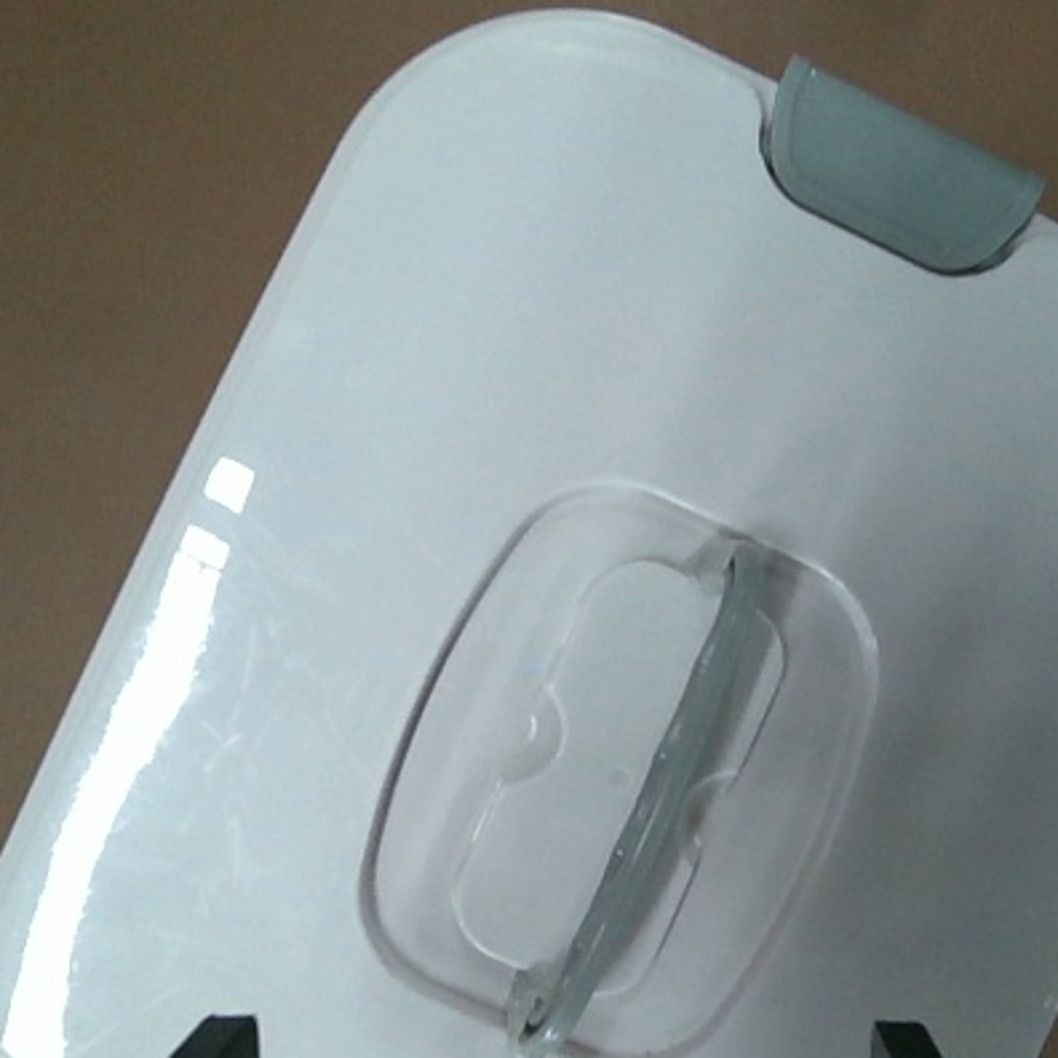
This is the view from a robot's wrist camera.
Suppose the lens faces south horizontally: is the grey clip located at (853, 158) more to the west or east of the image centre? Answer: west
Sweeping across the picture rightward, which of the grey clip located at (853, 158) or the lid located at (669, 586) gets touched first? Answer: the lid
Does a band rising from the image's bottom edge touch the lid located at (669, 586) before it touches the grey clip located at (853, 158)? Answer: yes
